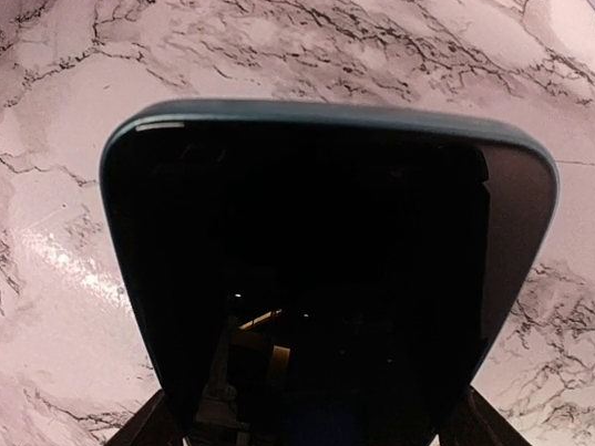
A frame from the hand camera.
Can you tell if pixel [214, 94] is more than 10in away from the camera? No
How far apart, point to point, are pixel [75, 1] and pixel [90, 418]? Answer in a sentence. The direct distance between pixel [75, 1] and pixel [90, 418] works out to 6.7in.
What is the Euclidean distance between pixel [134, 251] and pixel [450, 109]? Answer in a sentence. A straight line from pixel [134, 251] to pixel [450, 109] would be 4.8in long.
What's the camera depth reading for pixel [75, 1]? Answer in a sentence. Along the camera's viewing axis, pixel [75, 1] is 4.6in out.
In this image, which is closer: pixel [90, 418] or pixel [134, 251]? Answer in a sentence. For pixel [90, 418] versus pixel [134, 251], closer to the camera is pixel [134, 251].
